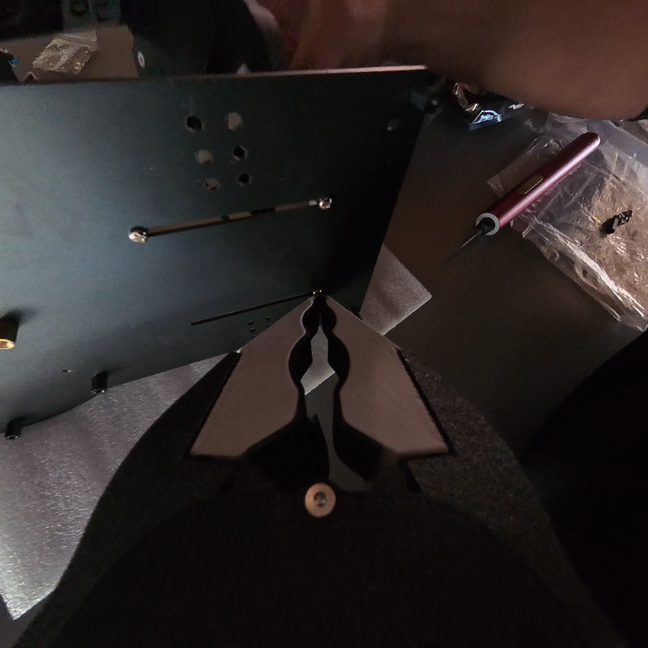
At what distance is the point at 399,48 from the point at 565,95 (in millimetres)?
148

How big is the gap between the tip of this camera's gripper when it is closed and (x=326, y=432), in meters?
0.081

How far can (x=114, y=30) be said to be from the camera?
0.887ft

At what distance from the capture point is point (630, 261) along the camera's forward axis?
0.226m

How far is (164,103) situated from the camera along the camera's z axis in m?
0.066

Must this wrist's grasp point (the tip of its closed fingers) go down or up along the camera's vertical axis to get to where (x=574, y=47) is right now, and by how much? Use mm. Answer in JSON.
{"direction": "up", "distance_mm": 183}

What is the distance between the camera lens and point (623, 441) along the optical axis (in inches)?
6.30

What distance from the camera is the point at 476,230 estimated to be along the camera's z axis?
0.723ft

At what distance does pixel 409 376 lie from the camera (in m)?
0.085

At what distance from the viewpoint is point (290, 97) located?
0.072m

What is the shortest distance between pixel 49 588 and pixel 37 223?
0.171 m

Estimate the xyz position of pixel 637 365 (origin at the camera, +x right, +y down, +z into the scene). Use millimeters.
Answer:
(220, 29, 191)

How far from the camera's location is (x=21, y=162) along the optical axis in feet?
0.222

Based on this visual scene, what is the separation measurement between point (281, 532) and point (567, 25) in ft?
1.073

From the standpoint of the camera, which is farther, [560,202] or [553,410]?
[560,202]

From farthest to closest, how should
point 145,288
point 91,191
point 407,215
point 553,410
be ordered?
point 407,215 > point 553,410 > point 145,288 > point 91,191

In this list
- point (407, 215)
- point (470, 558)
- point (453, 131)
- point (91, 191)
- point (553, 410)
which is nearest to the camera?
point (470, 558)

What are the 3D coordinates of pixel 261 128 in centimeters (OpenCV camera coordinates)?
(-1.7, -5.4, 7.5)

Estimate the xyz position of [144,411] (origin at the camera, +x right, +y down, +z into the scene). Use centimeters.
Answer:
(-10.4, 5.1, 15.8)

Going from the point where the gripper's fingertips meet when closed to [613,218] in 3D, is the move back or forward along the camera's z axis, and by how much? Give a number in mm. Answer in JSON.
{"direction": "forward", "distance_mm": 84}

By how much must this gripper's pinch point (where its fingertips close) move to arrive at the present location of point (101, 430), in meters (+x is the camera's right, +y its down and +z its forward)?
(-0.125, 0.074, 0.000)

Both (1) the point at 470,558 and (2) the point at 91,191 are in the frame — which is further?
(2) the point at 91,191

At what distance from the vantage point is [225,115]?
7.0 centimetres

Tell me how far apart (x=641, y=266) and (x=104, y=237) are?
0.358 metres

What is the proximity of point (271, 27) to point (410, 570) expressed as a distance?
176mm

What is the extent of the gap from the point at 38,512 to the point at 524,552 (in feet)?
0.686

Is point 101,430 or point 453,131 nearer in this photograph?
point 101,430
